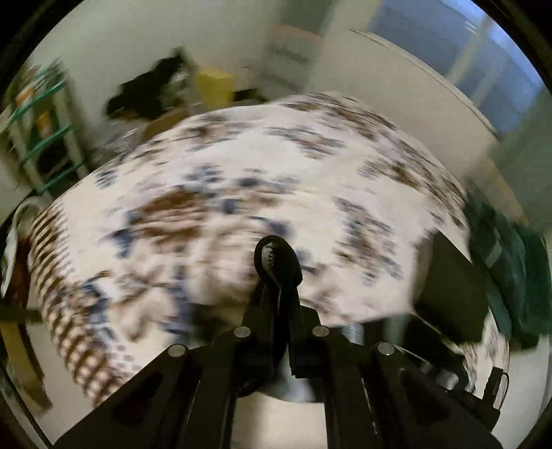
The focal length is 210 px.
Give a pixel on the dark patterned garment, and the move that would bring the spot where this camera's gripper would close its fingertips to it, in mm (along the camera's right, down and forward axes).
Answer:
(425, 341), offset (339, 214, 221)

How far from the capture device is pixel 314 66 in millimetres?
1287

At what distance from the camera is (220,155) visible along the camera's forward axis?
0.462m

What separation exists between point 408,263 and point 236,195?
18.13 inches

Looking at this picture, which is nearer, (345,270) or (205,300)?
(205,300)

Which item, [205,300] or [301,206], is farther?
[301,206]

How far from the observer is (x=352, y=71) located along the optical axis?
3.789 feet

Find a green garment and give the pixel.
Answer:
(507,263)

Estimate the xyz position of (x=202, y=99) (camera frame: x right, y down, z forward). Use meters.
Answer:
(-0.468, -0.821, 1.062)

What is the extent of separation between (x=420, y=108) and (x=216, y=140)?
1402mm

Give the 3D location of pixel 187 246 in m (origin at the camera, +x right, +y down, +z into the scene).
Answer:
(-0.150, 0.022, 0.328)

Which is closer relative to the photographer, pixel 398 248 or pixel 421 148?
pixel 398 248

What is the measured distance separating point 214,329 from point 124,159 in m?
0.452

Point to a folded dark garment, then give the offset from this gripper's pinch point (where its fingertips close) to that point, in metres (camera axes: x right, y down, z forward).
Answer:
(449, 290), offset (0.435, 0.113, 0.264)

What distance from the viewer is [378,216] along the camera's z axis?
1.719 feet

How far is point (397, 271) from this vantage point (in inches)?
17.87

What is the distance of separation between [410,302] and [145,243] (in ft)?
1.835

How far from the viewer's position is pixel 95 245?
27.0 centimetres

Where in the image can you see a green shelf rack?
(41,124)

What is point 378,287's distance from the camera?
0.408 m

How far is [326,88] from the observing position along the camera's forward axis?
1358 mm

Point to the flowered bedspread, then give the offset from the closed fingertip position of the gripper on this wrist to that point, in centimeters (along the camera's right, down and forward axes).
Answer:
[242,193], offset (-7.3, -11.2, 28.9)
